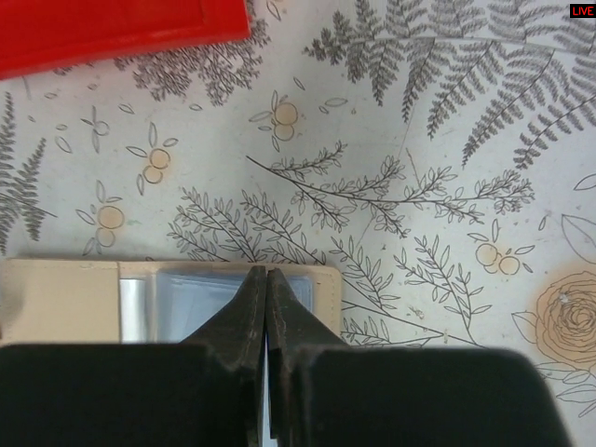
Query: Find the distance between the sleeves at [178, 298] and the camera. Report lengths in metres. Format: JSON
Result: {"result_m": 0.182}
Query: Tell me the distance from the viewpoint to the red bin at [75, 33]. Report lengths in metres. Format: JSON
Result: {"result_m": 0.144}
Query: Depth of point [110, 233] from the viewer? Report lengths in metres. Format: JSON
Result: {"result_m": 0.185}
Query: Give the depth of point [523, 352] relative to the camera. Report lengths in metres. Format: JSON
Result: {"result_m": 0.180}
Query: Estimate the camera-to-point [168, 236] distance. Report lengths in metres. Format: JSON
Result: {"result_m": 0.184}
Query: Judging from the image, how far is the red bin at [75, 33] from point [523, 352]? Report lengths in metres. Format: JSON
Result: {"result_m": 0.223}
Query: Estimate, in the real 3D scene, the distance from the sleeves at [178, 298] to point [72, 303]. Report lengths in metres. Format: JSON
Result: {"result_m": 0.055}
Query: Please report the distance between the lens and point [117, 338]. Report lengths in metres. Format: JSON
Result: {"result_m": 0.186}
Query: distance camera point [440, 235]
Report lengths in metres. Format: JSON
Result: {"result_m": 0.178}
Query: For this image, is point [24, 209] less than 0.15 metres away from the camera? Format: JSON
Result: {"result": false}
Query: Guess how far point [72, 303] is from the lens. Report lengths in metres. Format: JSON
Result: {"result_m": 0.187}
